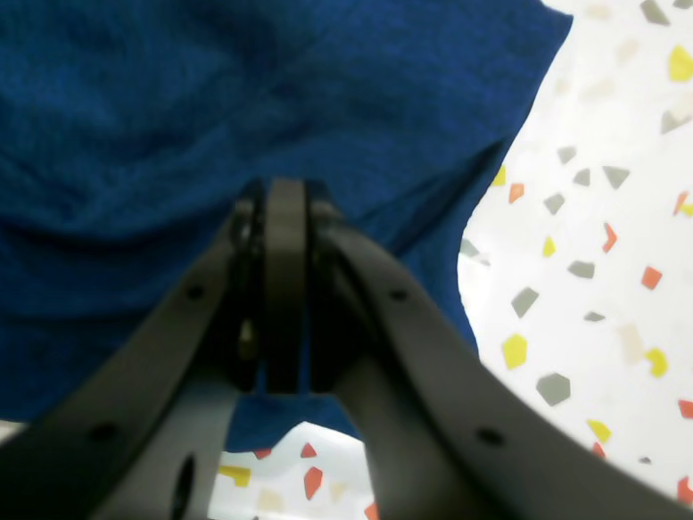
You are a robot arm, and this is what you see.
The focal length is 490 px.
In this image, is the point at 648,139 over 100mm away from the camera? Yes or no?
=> yes
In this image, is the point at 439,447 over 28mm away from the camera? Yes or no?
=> yes
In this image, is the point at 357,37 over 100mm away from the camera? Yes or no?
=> yes
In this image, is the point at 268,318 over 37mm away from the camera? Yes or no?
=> yes
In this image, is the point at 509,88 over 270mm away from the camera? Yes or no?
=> no
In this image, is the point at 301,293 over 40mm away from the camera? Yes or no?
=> yes
